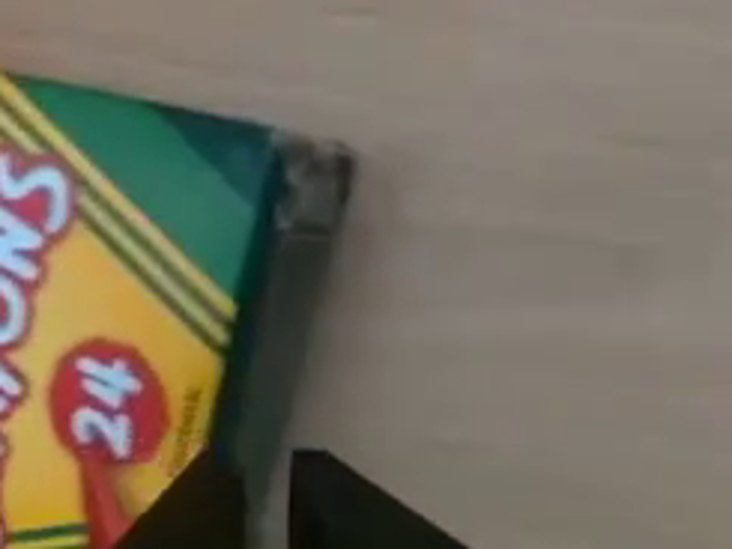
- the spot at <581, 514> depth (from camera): 0.128 m
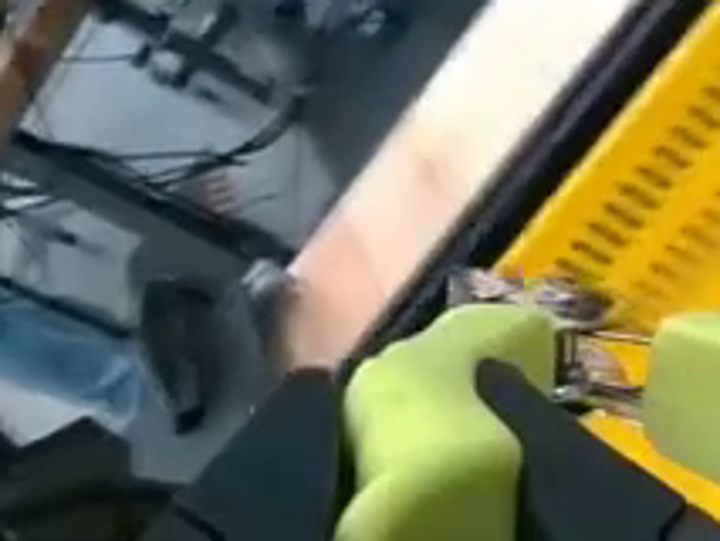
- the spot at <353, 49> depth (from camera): 2.309 m
